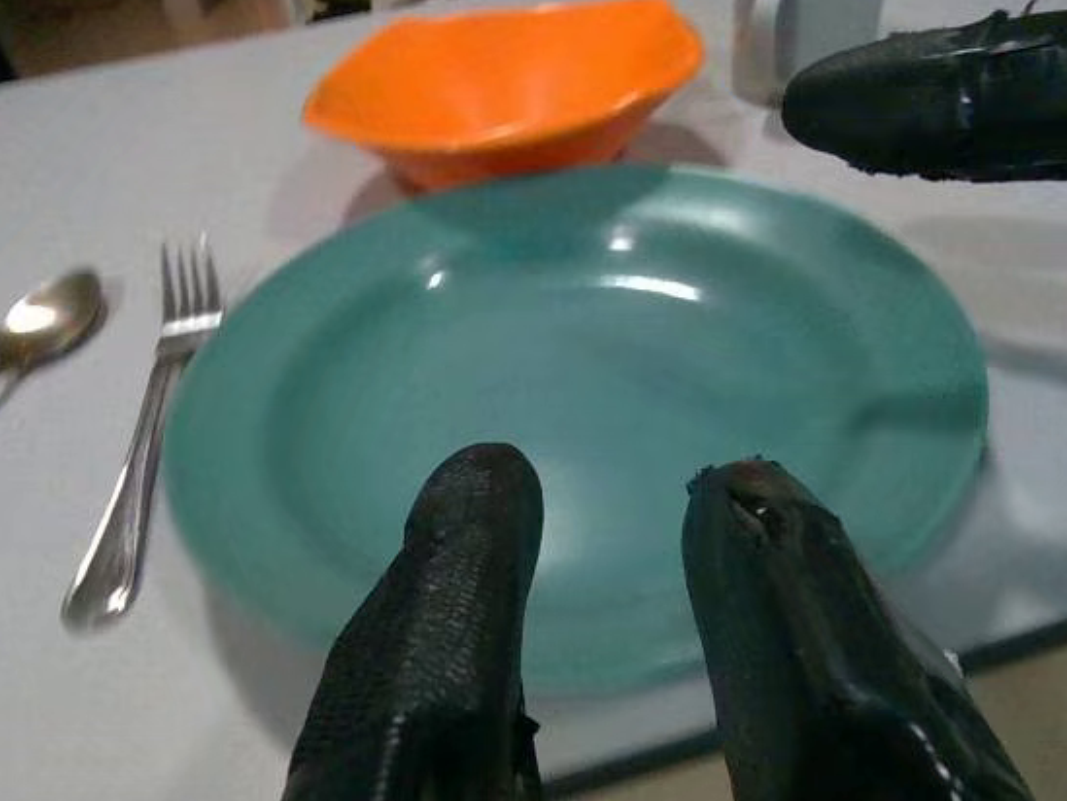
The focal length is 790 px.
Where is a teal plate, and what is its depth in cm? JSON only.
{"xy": [636, 323], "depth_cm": 27.1}
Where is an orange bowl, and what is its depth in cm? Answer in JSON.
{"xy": [549, 100], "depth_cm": 40.5}
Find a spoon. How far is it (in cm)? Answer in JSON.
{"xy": [53, 317], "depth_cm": 31.8}
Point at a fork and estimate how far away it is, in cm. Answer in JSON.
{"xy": [100, 595], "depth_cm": 22.1}
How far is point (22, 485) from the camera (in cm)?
26.1
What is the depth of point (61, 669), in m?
0.207
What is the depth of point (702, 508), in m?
0.094
